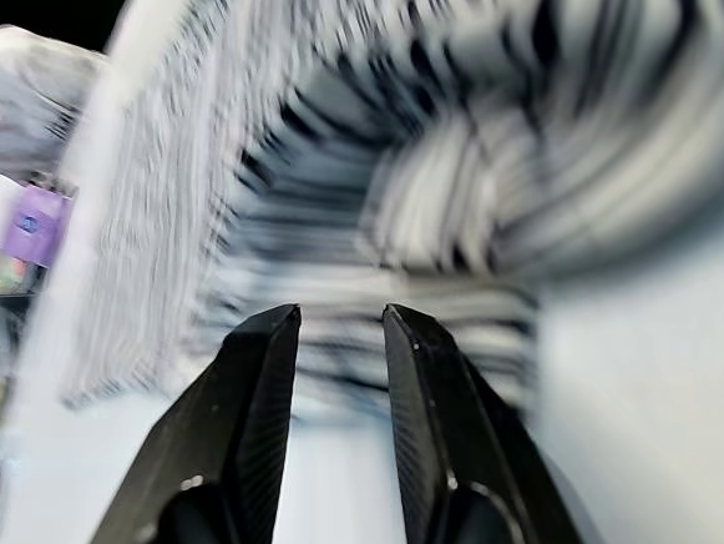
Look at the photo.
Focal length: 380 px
**Question:** Along the viewing direction, how far away is the spot at pixel x=247, y=300? I need it in centimetres. Digits only.
**Answer:** 15.7

**Question:** Along the viewing direction, how far away is the spot at pixel x=693, y=436? I need it in centimetres. Digits only.
**Answer:** 6.8

**Question:** Along the viewing direction, how far away is the spot at pixel x=256, y=432? I need it in centimetres. Digits only.
**Answer:** 6.1

**Question:** Along the viewing direction, how far away is the spot at pixel x=143, y=338? I need it in centimetres. Digits only.
**Answer:** 25.2

**Question:** Along the viewing direction, how far away is the spot at pixel x=415, y=364? I need it in centimetres. Digits only.
**Answer:** 6.8

**Question:** Along the viewing direction, how far away is the spot at pixel x=607, y=403? I need it in centimetres. Digits only.
**Answer:** 7.7

**Question:** What's the camera's distance to the spot at pixel x=638, y=313? I need it in centimetres. Digits only.
**Answer:** 7.8

